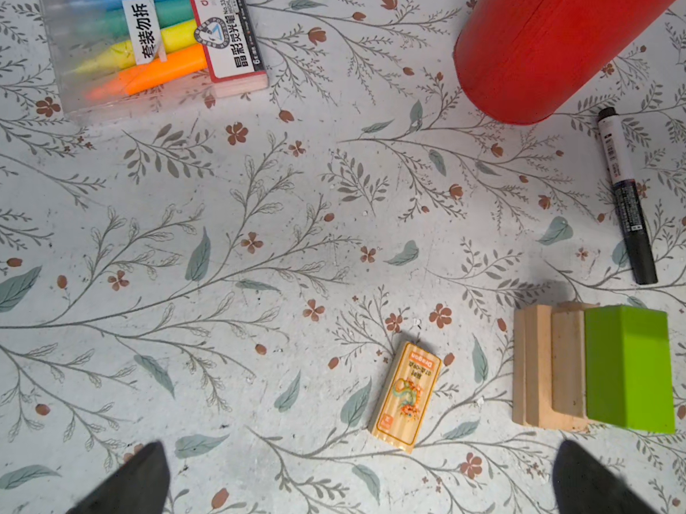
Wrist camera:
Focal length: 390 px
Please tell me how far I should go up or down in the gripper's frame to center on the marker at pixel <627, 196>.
2.5 cm down.
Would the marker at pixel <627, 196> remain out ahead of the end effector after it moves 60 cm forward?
No.
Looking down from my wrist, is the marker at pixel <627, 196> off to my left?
No.
